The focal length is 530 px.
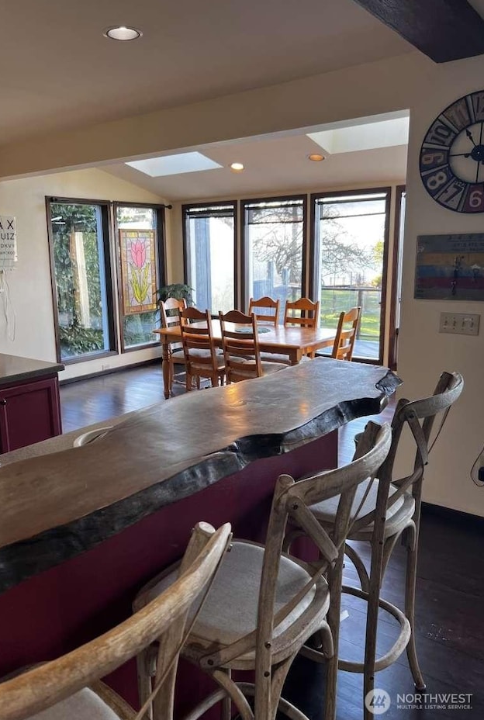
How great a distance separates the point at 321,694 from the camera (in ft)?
5.74

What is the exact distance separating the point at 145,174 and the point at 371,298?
9.94 feet

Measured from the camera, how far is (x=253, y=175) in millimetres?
5960

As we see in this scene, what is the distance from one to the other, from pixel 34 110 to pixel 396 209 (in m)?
3.71

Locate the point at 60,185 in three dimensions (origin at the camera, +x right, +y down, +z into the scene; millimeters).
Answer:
(-2002, -1917, 5833)

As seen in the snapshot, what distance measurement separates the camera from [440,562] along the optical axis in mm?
2513

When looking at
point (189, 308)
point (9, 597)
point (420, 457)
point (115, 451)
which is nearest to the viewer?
point (9, 597)

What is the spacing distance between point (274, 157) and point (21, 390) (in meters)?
3.73

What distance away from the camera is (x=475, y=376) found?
2.74m

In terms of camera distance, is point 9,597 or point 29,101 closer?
point 9,597

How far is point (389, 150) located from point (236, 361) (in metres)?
2.44

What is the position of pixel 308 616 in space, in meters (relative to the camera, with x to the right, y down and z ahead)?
(0.14, 0.54, 1.11)

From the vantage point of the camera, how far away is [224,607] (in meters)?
1.13

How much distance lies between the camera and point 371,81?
2878mm

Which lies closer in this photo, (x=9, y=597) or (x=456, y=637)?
(x=9, y=597)

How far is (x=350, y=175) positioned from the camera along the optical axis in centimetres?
566

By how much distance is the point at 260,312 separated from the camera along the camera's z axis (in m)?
6.97

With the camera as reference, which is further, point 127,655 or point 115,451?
point 115,451

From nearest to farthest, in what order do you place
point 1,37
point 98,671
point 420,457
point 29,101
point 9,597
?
1. point 98,671
2. point 9,597
3. point 420,457
4. point 1,37
5. point 29,101

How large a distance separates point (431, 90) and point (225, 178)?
3.72 meters

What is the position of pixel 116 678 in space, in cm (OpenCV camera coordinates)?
(-29, 73, 120)

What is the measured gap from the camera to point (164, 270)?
7285mm

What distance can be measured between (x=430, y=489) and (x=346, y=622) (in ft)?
3.71
